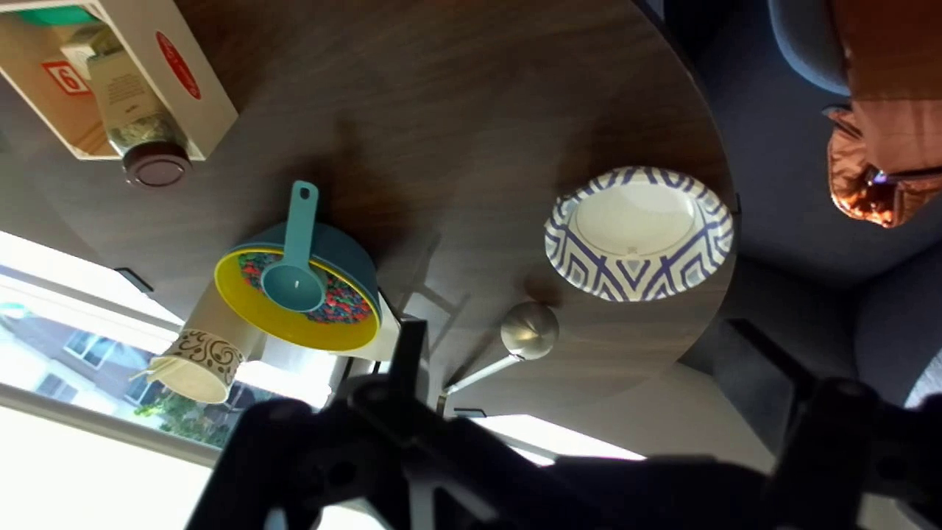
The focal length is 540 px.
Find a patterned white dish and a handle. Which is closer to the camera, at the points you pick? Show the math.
Patterned white dish: pixel (639, 235), depth ≈ 48.4 cm
Handle: pixel (530, 330), depth ≈ 58.4 cm
Compare the depths: 48.4 < 58.4
Closer: patterned white dish
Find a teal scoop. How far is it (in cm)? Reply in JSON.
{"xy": [300, 221], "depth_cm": 47.3}
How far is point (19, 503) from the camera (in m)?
0.902
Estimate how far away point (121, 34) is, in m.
0.344
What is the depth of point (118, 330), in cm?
101.5
